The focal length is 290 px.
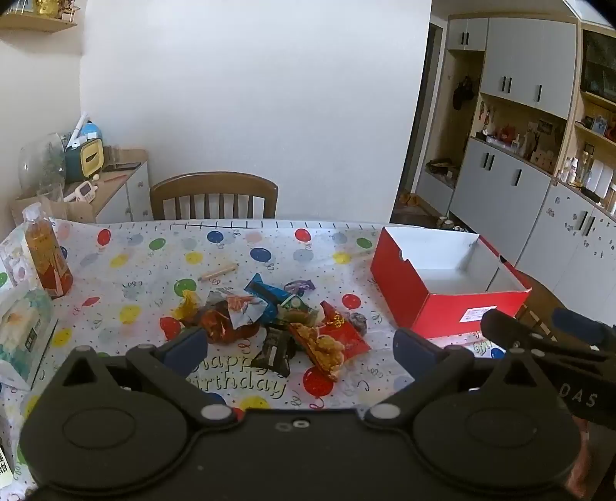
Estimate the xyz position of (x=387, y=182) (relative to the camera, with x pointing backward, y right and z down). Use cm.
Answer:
(-144.0, 45.0, -42.3)

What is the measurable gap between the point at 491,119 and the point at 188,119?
2579mm

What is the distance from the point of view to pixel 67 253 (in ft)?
1.654

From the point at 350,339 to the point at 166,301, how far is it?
12.30 inches

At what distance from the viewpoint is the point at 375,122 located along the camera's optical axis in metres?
1.232

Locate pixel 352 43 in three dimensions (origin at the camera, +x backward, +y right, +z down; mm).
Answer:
(-984, 224, -969)

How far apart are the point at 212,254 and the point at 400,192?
2.982m

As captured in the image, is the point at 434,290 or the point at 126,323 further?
the point at 434,290

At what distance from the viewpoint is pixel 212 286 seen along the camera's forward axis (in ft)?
1.658

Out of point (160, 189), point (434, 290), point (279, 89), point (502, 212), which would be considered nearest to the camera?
point (434, 290)

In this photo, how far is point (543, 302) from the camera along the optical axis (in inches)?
22.25

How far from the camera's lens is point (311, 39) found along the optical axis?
952 mm

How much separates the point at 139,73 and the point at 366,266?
1185 millimetres

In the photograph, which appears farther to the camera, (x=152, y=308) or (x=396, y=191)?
(x=396, y=191)

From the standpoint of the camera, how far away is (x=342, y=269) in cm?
59.6

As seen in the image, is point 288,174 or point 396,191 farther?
point 396,191

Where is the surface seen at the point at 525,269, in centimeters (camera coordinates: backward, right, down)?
(-169.1, 168.8, 5.5)

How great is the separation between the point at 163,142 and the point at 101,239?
0.721 meters

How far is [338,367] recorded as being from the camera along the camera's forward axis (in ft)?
1.180

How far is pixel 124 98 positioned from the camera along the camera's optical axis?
0.917m

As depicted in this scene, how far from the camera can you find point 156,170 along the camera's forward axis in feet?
3.780

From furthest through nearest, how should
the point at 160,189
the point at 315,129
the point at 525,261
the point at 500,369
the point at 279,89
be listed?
the point at 525,261 > the point at 315,129 > the point at 279,89 > the point at 160,189 > the point at 500,369

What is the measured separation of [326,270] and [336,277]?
0.028 metres
